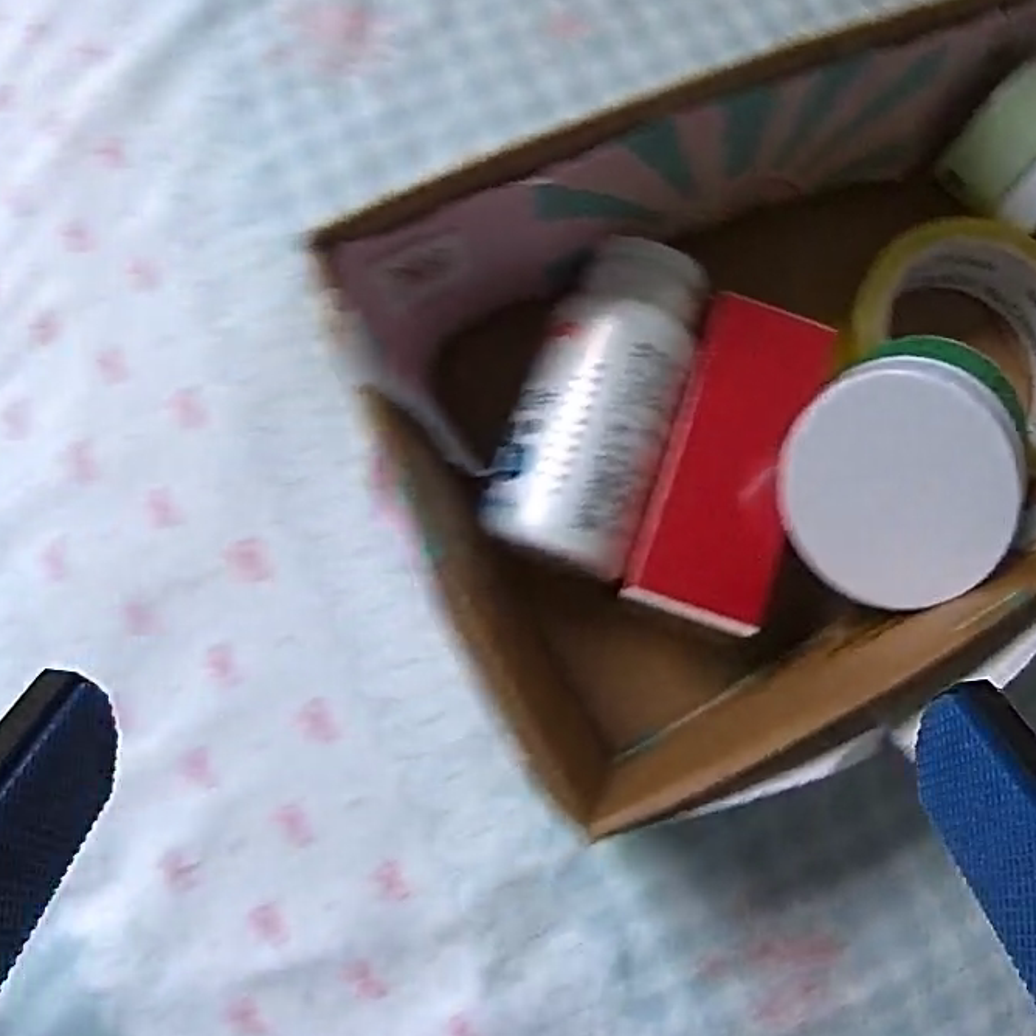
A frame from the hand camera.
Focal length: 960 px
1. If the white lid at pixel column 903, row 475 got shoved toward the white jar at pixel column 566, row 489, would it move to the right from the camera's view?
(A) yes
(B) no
B
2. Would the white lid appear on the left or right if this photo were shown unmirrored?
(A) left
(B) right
B
